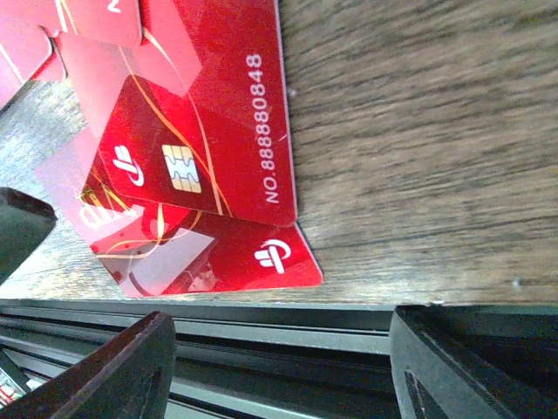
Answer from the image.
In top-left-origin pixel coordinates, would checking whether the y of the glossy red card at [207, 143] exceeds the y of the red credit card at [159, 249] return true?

no

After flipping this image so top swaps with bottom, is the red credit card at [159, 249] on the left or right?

left

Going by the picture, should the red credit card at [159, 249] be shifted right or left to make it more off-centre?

left

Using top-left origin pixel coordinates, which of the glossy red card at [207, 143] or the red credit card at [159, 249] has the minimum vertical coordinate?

the glossy red card

